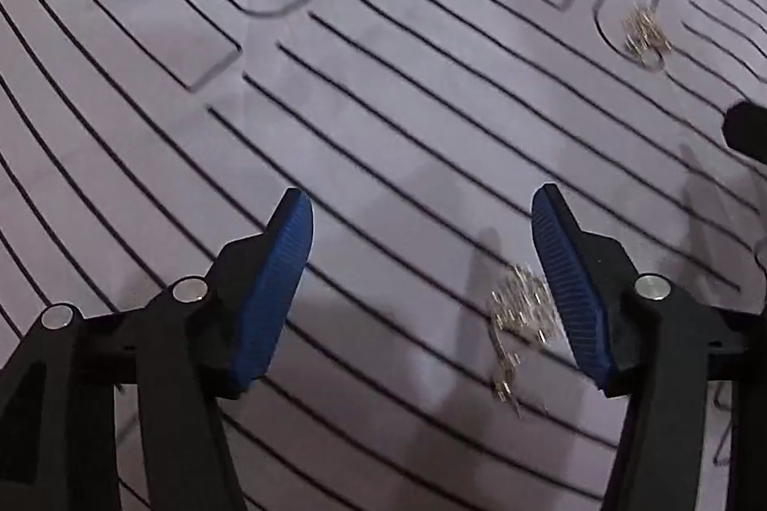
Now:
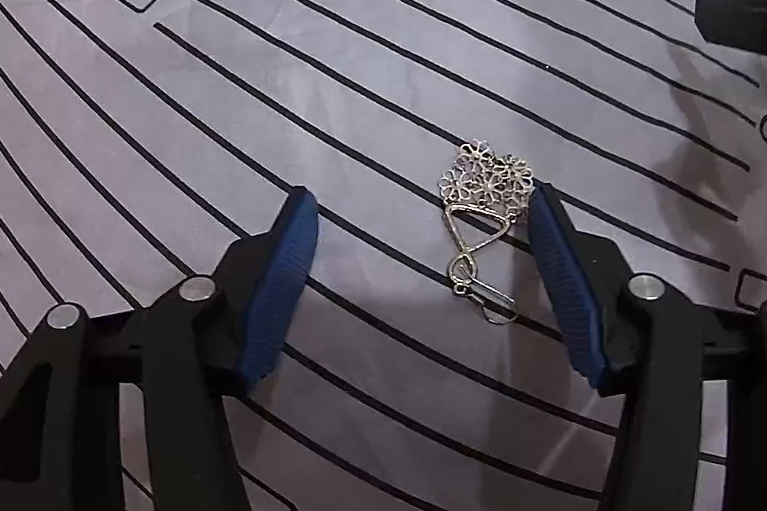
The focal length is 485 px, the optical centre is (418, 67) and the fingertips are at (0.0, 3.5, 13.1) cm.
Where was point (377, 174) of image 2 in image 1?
[410, 273]
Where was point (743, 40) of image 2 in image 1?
[760, 165]
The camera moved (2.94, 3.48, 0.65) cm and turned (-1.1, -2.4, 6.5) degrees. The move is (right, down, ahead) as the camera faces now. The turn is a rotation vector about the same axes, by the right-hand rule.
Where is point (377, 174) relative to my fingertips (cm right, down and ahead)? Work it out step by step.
Same point in image 1: (410, 273)
Lens distortion: too large to triangulate
Estimated depth ≈ 13.1 cm
Right of the camera = (x - centre x) · depth / focal length = (377 - 418) · 13.1 / 485 = -1.1 cm
Down from the camera = (y - centre y) · depth / focal length = (174 - 67) · 13.1 / 485 = 2.9 cm
Offset = (right, down, depth) - fingertips = (-1.1, 2.9, 13.1) - (0.0, 3.5, 13.1) = (-1.1, -0.6, 0.0) cm
Between the fingers? yes
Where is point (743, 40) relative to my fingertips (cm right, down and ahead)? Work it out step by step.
Same point in image 1: (760, 165)
Lens distortion: too large to triangulate
Estimated depth ≈ 12.2 cm
Right of the camera ≈ 9.8 cm
Down from the camera ≈ -0.8 cm
Offset = (right, down, depth) - fingertips = (9.8, -0.8, 12.2) - (0.0, 3.5, 13.1) = (9.8, -4.3, -0.9) cm
Between the fingers? no
